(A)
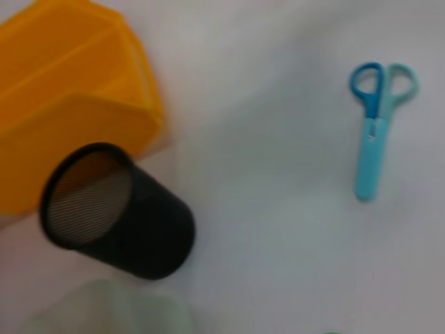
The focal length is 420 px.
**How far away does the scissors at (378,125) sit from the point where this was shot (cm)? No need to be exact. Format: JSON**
{"value_cm": 34}

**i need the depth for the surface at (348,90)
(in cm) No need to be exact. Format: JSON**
{"value_cm": 37}

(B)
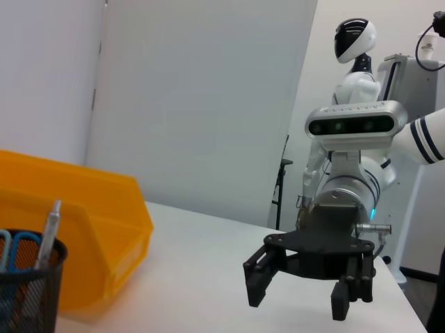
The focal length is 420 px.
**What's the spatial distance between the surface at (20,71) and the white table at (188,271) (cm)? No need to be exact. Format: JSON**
{"value_cm": 36}

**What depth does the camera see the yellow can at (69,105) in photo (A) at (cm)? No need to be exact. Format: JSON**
{"value_cm": 35}

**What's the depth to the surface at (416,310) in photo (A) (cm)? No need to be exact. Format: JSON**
{"value_cm": 29}

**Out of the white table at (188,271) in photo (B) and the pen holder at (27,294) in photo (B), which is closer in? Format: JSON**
{"value": "pen holder"}

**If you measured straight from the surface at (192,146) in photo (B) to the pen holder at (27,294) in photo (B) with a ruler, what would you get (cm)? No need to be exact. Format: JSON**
{"value_cm": 59}

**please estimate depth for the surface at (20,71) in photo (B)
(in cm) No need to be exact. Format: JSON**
{"value_cm": 60}

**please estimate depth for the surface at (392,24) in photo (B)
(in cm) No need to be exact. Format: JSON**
{"value_cm": 243}

